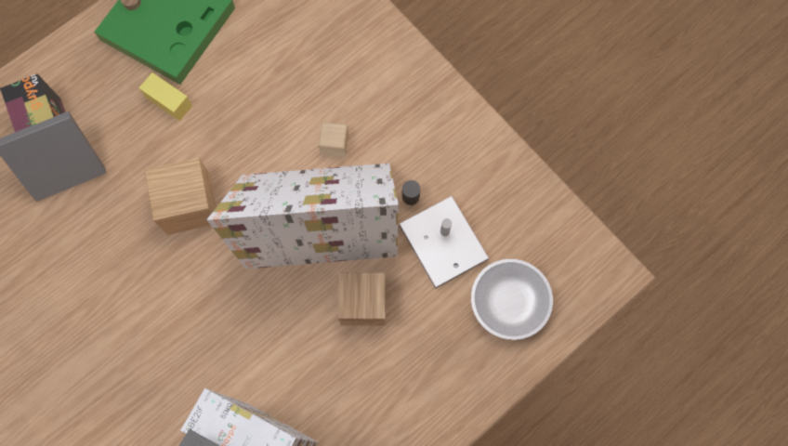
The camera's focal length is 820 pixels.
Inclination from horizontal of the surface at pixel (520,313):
1°
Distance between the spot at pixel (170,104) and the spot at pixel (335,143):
7.2 inches
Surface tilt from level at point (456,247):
0°
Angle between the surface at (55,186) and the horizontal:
64°
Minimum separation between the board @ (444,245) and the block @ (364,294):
1.6 inches
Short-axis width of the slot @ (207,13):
0.3 inches
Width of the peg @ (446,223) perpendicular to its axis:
0.4 inches
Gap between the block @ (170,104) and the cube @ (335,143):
5.8 inches
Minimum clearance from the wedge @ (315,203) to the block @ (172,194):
1.0 inches
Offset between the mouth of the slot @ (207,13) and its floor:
0.4 inches
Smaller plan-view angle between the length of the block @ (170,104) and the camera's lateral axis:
35°
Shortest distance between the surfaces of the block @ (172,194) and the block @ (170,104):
2.7 inches
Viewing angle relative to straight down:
16°
